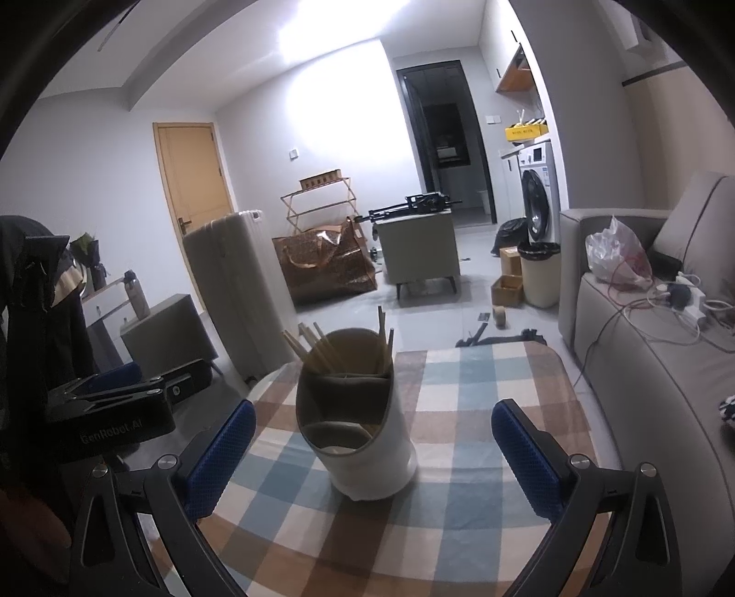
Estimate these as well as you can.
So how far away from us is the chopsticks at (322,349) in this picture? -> approximately 0.32 m
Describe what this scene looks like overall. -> This is a home living area with white walls, seen from behind a gripper with two blue-padded jaws. A checked cloth covers a table in front, with a holder of thin sticks standing on it. A sofa runs along the right side, and luggage, a low cabinet and a washing machine are further back.
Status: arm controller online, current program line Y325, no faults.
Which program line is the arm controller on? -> Y325
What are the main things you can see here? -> I can see a utensil holder with sticks, a checked tablecloth, a suitcase, a large brown bag, a sofa, a washing machine, a low cabinet and a wooden door.
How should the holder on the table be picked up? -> Grip its sides gently and keep it upright.
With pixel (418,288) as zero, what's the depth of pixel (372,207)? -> approximately 0.74 m
